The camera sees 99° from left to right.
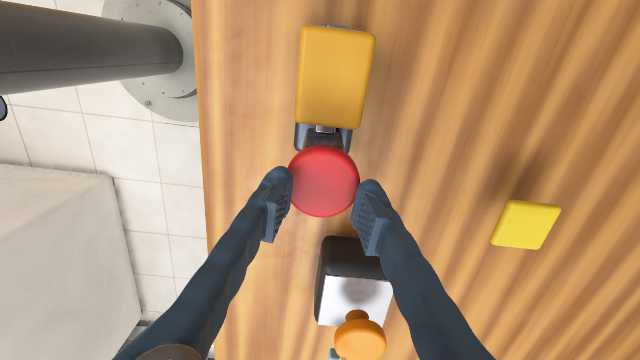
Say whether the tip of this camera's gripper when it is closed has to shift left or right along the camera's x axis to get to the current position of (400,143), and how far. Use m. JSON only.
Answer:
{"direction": "right", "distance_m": 0.088}

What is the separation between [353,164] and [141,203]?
150.9 cm

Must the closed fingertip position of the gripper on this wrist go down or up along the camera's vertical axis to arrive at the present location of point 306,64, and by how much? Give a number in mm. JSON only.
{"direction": "up", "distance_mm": 94}

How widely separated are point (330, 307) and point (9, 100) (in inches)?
65.18

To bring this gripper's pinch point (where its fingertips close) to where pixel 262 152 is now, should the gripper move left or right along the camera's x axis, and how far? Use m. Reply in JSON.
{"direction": "left", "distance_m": 0.067}

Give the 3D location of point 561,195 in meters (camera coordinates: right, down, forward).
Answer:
(0.291, 0.019, 0.331)

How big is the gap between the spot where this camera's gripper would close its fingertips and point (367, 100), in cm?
15.3

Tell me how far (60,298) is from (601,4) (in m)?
1.663

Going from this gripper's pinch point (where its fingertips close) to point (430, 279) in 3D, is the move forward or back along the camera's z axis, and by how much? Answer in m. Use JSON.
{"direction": "back", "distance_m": 0.071}

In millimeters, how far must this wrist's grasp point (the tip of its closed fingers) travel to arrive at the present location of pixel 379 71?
166

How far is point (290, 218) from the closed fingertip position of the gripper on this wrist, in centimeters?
18.2

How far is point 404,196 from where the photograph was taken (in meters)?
0.334

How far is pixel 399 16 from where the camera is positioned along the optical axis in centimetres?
25.5

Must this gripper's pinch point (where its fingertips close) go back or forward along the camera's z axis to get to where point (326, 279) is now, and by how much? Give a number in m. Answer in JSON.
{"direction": "forward", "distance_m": 0.125}

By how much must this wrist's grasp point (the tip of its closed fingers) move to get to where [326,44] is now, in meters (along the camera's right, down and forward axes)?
(0.003, -0.106, 0.016)

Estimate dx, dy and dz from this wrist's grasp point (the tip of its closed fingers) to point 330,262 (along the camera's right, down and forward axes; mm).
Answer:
(10, 81, 130)

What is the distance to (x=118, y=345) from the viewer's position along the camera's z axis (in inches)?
58.76

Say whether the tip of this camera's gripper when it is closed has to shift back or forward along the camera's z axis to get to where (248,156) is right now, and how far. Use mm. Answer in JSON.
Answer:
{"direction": "forward", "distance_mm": 139}

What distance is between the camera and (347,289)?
308 mm

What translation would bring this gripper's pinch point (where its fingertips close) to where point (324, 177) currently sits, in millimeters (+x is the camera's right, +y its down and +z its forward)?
(1, -12, 5)
